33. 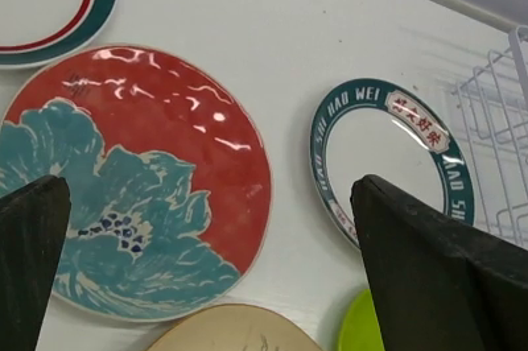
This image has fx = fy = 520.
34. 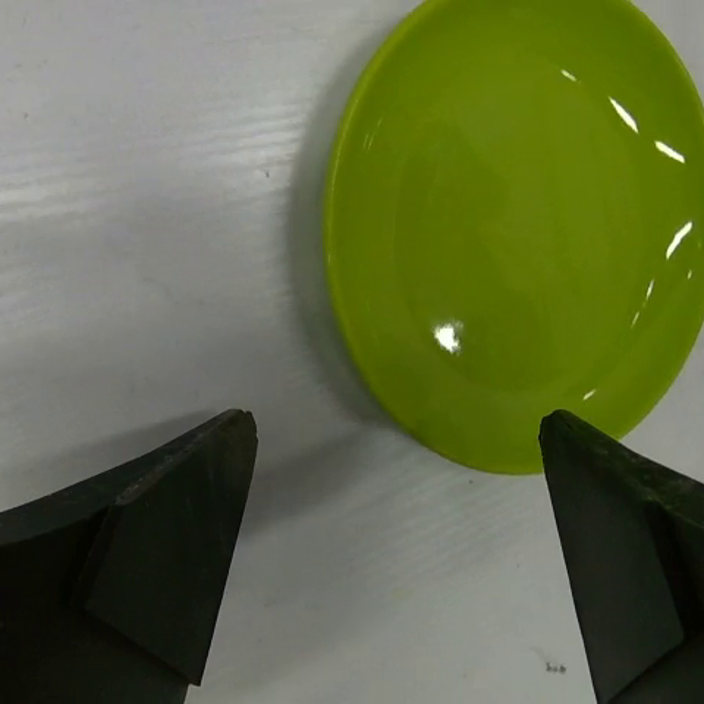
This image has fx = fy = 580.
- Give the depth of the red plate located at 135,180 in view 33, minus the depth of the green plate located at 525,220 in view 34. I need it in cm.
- 20.6 cm
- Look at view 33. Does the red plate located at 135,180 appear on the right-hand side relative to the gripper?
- No
